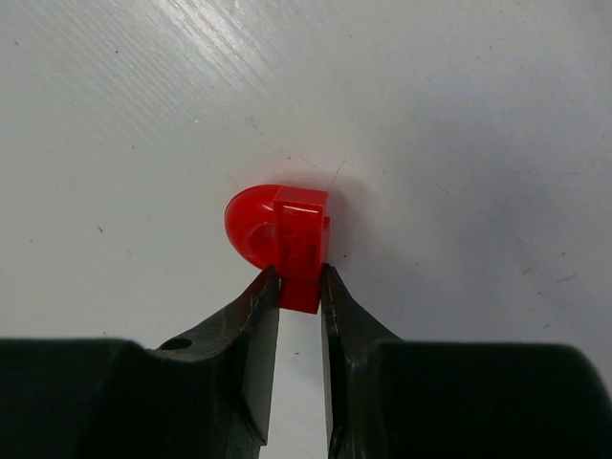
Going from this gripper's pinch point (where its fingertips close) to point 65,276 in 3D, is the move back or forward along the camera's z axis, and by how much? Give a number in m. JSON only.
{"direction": "forward", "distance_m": 0.036}

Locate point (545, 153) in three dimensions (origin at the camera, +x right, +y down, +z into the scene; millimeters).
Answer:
(73, -23, 117)

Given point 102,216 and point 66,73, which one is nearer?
point 66,73

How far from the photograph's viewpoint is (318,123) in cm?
12.6

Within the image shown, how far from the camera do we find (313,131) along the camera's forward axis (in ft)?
0.42

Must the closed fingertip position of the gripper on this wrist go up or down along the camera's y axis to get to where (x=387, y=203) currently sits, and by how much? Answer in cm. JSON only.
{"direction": "up", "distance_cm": 2.7}

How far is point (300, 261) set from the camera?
0.439 ft

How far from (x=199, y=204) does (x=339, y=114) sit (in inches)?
2.62

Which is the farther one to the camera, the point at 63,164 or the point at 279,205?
the point at 63,164

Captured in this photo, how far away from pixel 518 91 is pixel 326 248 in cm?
8.1

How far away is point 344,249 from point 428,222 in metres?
0.03

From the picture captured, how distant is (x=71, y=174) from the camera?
15.4 centimetres

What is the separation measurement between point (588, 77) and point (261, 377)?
0.402 ft

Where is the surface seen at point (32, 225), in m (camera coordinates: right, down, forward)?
(-0.130, -0.001, 0.172)

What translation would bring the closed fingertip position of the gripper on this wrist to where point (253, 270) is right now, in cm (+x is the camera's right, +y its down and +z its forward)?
(-2.0, 0.0, 1.1)

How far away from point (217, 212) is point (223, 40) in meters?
0.06

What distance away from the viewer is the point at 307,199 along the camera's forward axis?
12.5 cm

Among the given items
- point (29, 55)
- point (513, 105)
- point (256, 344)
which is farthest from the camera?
point (29, 55)

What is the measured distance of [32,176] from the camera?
0.16 m

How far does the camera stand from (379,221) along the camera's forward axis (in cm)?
13.9

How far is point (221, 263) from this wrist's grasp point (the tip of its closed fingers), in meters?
0.04

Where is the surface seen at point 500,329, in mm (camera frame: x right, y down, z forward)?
(76, 42, 152)

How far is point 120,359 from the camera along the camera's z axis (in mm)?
34

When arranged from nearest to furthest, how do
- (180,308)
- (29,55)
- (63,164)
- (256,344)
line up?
(256,344)
(29,55)
(63,164)
(180,308)

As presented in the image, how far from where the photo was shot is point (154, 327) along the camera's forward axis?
0.625ft

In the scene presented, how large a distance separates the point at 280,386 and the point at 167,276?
81 mm
